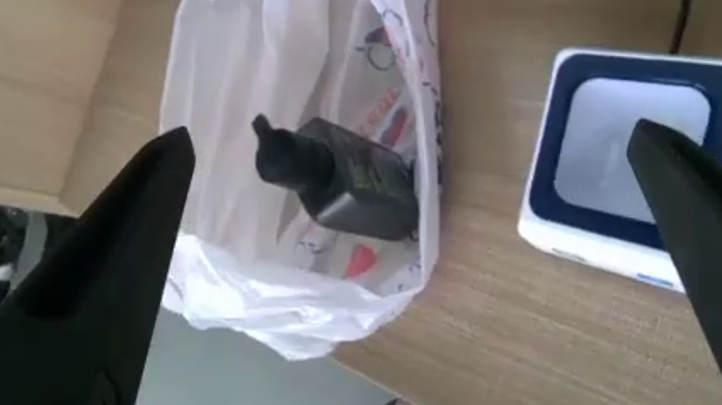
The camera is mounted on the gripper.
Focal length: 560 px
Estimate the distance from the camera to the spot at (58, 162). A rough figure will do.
Somewhere near 64cm.
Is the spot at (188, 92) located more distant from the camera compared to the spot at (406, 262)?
Yes.
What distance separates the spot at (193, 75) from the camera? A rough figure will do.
That's 41cm.
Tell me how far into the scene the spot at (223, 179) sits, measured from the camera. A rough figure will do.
Somewhere near 41cm.
